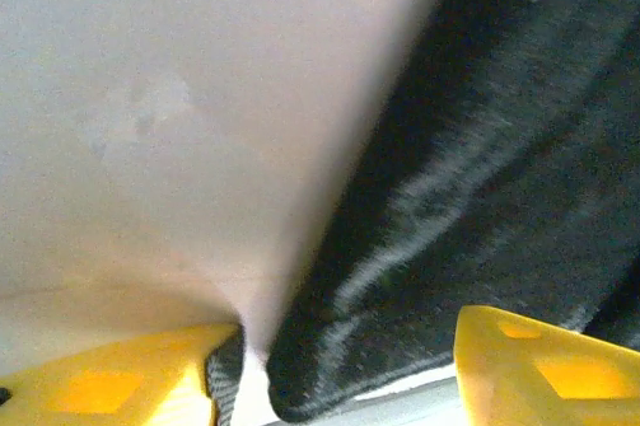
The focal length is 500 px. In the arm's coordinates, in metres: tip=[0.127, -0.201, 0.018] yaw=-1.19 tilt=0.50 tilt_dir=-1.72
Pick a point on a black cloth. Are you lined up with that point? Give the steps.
Black cloth: pixel (470, 196)
Where the gripper would land: (339, 327)
Gap right in the picture ≈ 0.035 m
Gap up in the picture ≈ 0.011 m
Picture right, in the arm's axes = (cos(yaw), sin(yaw)) = (cos(-1.19), sin(-1.19)) = (0.372, -0.928)
Picture up, in the arm's axes = (-sin(yaw), cos(yaw)) = (0.928, 0.372)
Move = gap right × picture right + gap up × picture up = 0.035 × (0.372, -0.928) + 0.011 × (0.928, 0.372) = (0.023, -0.028) m
Target = tip + move = (0.127, -0.201) + (0.023, -0.028) = (0.150, -0.229) m
Length of the move = √(0.023² + (-0.028)²) = 0.036 m
Lined up (within 0.02 m)? 0.036 ≥ 0.02, so no
